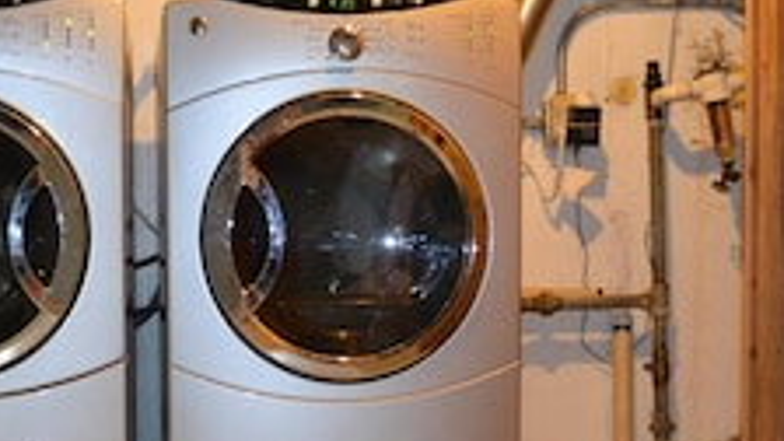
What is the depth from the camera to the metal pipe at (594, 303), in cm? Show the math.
Edges: (520, 301), (652, 301)
Real size across the view: about 29.6 cm
Apparent size = 652 - 520 = 132 px
Focal length: about 1470 px
Depth = focal length * real size / apparent size = 1470 * 29.6 / 132 = 329.6 cm
